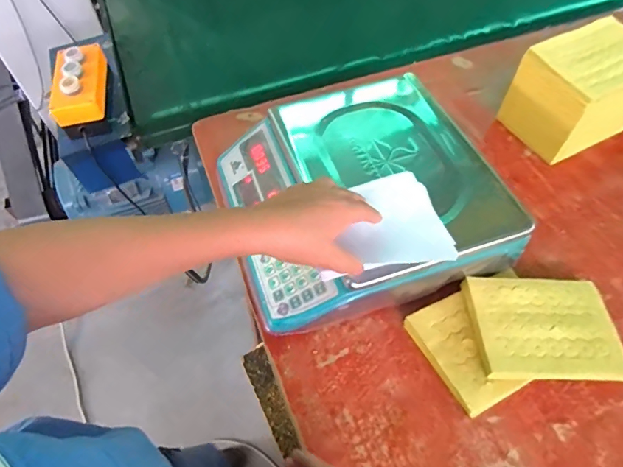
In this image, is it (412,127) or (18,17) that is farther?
(18,17)

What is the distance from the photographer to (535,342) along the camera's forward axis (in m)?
0.501

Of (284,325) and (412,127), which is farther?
(412,127)

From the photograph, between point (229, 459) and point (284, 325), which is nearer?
point (284, 325)

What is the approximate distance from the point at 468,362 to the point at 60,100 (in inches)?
26.43

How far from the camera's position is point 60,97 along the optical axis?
2.013 feet

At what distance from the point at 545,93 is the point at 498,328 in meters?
0.364

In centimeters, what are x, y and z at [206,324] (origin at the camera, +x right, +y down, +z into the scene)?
(-36.4, 31.2, 141.8)

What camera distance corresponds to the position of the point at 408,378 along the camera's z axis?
1.630ft

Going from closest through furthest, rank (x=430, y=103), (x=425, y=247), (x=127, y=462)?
(x=127, y=462) → (x=425, y=247) → (x=430, y=103)

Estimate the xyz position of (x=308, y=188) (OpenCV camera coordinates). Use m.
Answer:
(-0.004, -0.044, 0.415)

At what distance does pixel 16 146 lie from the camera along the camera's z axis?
1.320 m

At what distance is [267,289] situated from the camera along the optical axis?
0.506 m

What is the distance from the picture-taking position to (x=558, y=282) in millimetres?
552

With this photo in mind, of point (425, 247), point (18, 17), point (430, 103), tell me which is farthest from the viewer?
point (18, 17)

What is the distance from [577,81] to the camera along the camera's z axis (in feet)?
2.012

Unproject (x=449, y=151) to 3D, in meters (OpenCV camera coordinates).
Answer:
(0.173, -0.104, 0.554)

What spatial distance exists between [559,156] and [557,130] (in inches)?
1.72

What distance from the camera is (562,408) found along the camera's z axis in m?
0.485

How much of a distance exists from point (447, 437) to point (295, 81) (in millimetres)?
654

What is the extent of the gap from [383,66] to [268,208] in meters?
0.553

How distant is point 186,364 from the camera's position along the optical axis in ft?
4.548

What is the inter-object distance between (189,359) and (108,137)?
36.83 inches
